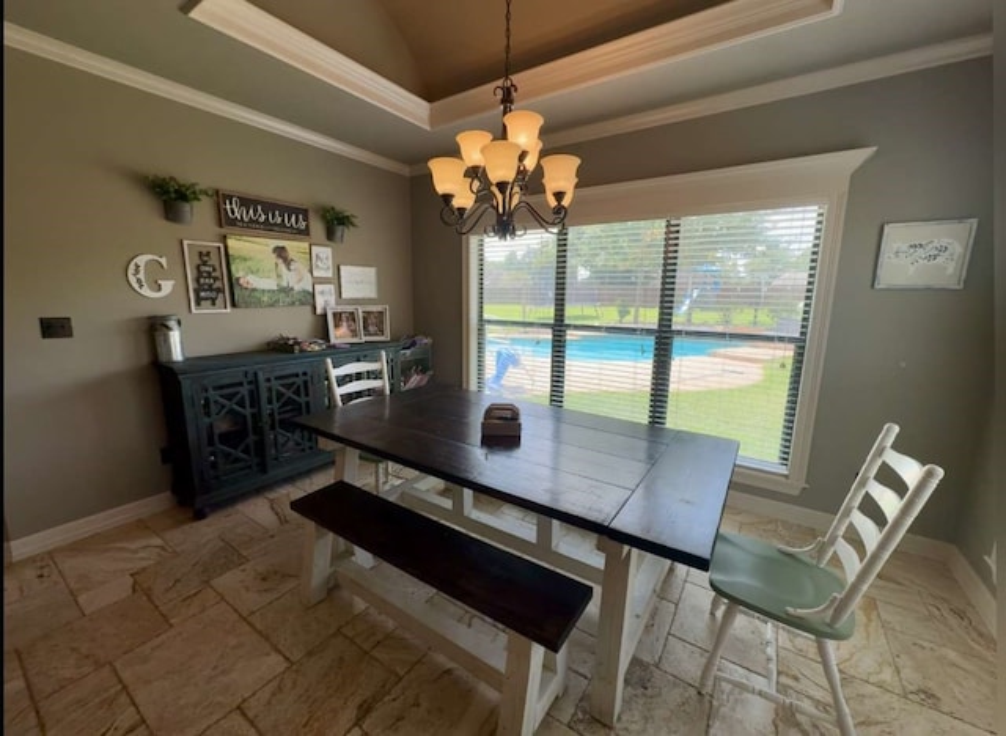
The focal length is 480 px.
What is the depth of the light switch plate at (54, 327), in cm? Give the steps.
Opposite edges: (39, 328), (73, 327)
Actual size: about 17.2 cm
Size in pixels = sqrt((73 - 39)^2 + (328 - 327)^2) = 34 px
Depth = focal length * actual size / size in pixels = 480 * 17.2 / 34 = 242.8 cm
